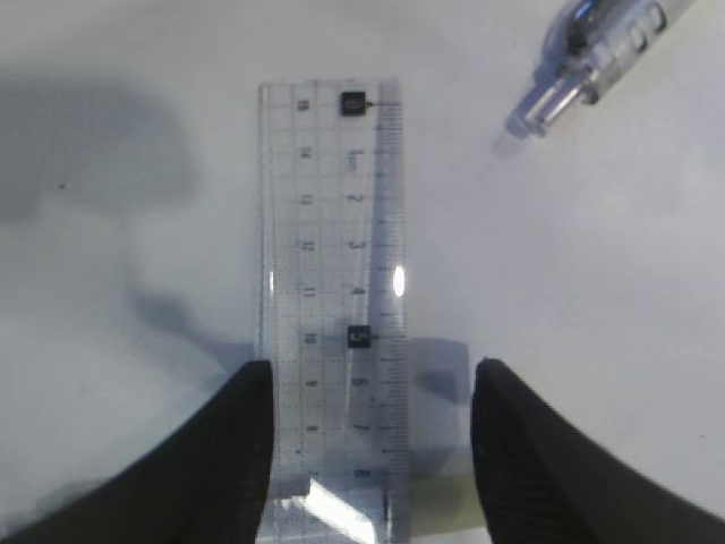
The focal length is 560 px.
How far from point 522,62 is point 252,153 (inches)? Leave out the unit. 2.4
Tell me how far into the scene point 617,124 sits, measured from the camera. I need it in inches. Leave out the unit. 4.7
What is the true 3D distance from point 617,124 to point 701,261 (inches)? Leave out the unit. 1.4
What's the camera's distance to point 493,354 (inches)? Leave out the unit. 5.0
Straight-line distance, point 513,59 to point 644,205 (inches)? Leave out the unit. 1.7
